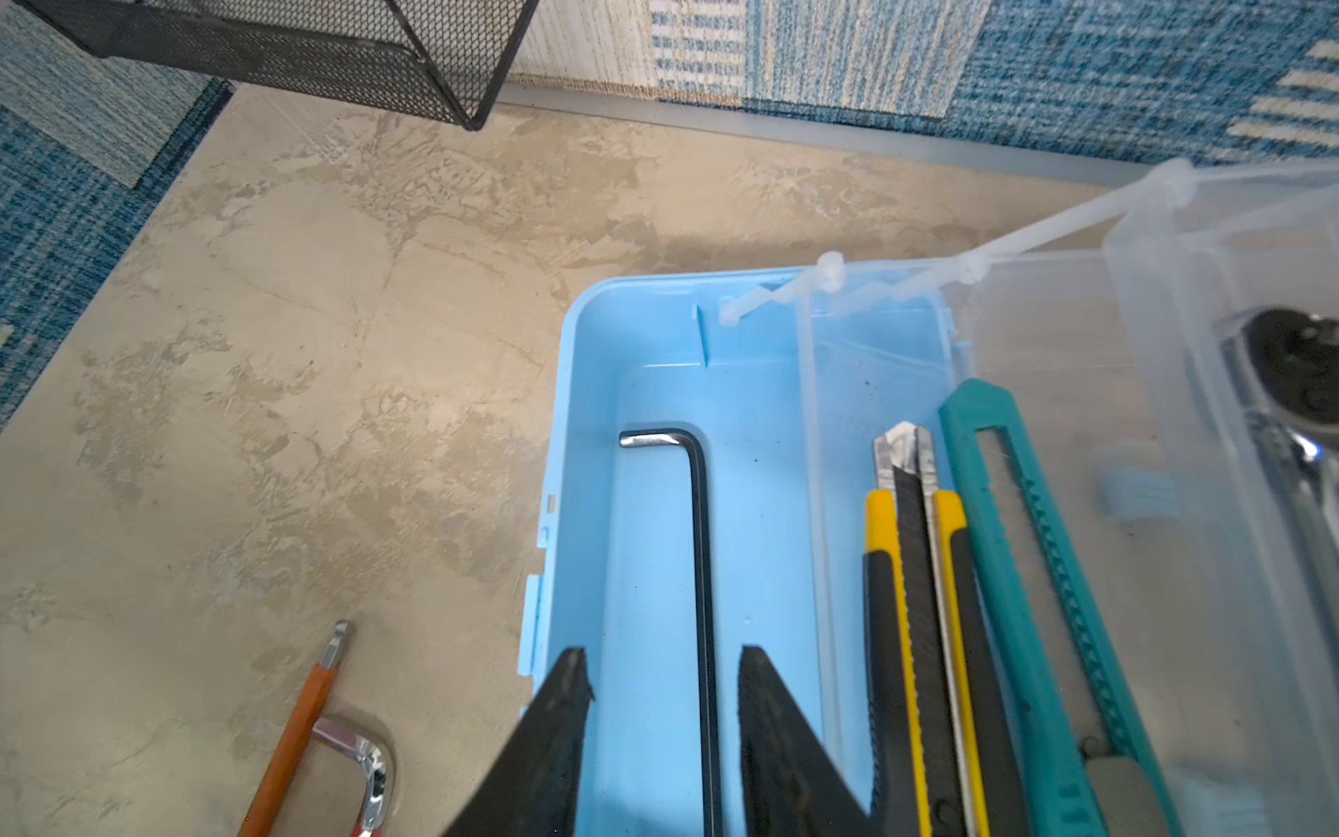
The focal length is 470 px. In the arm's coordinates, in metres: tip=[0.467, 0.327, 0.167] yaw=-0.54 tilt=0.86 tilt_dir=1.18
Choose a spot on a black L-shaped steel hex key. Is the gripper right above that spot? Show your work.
Black L-shaped steel hex key: pixel (662, 437)
Where the gripper would land: (708, 643)
Gap right in the image ≈ -0.021 m
Gap up in the image ≈ 0.095 m
Image right, in the arm's axes = (cos(yaw), sin(yaw)) = (cos(-0.54), sin(-0.54)) = (0.858, -0.514)
Image up, in the arm's axes = (-sin(yaw), cos(yaw)) = (0.514, 0.858)
Move = gap right * image right + gap up * image up = -0.021 * (0.858, -0.514) + 0.095 * (0.514, 0.858) = (0.031, 0.092) m
Goal = tip + move = (0.467, 0.327) + (0.031, 0.092) = (0.498, 0.419) m
Distance to move = sqrt(0.031^2 + 0.092^2) = 0.097 m
Lined up (within 0.02 m)? 0.097 >= 0.02, so no
